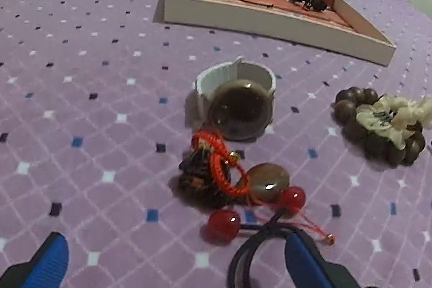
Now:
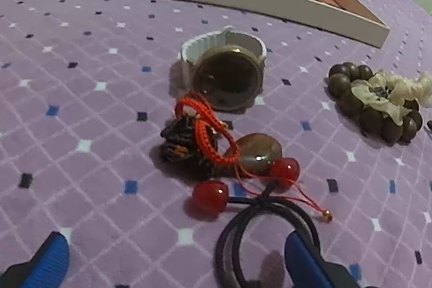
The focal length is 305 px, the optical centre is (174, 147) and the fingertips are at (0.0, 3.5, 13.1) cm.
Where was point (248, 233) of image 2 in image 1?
[258, 256]
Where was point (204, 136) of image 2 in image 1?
[218, 170]
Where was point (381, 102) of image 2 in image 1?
[384, 128]
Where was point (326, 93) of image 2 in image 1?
[333, 119]
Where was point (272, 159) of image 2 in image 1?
[280, 188]
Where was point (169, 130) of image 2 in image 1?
[186, 164]
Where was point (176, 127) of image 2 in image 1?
[193, 161]
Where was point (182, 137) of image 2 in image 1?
[198, 170]
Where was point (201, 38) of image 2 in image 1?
[214, 70]
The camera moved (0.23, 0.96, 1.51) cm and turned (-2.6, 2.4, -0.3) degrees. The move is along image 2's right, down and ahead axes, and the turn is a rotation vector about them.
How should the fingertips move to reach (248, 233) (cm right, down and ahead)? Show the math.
In image 1: (258, 256)
Lens distortion: too large to triangulate
Depth by eye ≈ 12.7 cm
Right of the camera ≈ 3.3 cm
Down from the camera ≈ 3.8 cm
From the fingertips = (right, down, depth) - fingertips = (3.3, 3.8, 12.7) - (0.0, 3.5, 13.1) = (3.3, 0.3, -0.4) cm
Would closing now pinch that exact spot? maybe
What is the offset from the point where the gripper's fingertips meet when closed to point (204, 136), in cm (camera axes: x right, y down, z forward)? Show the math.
In image 1: (218, 170)
Lens distortion: small
Corrected for the turn = (218, 170) rotated by (2.6, -2.4, 0.3) degrees = (205, 156)
Disparity in y = 156 - 136 = 20 px
Pixels from centre = 156 - 147 = 9 px
Depth = (focal length × move down - pixels from centre × move ahead) / disparity = (305 × 0.96 - 9 × 1.51) / 20 = (292.8 - 13.59) / 20 = 279.21 / 20 = 14.0 cm
Right of the camera = (x - centre x) × depth / focal length = (204 - 174) × 14.0 / 305 = 1.4 cm
Down from the camera = (y - centre y) × depth / focal length = (136 - 147) × 14.0 / 305 = -0.5 cm
From the fingertips = (right, down, depth) - fingertips = (1.4, -0.5, 14.0) - (0.0, 3.5, 13.1) = (1.4, -4.0, 0.9) cm
Would closing now pinch that exact spot? no
